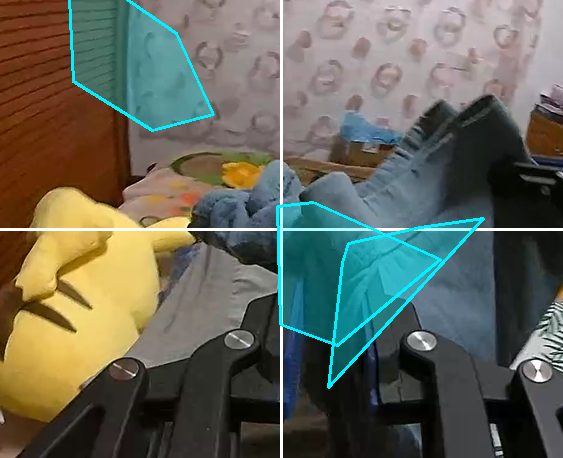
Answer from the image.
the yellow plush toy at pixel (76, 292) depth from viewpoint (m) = 0.45
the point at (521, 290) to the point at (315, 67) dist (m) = 1.88
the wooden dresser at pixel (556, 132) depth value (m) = 1.63
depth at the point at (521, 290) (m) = 0.14
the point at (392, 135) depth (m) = 1.89
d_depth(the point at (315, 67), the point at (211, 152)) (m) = 0.48
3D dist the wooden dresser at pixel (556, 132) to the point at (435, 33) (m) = 0.87
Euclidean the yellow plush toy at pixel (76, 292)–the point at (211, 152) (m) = 0.96
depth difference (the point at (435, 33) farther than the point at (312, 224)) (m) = 1.56
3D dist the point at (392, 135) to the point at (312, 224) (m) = 1.92
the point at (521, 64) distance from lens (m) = 1.68
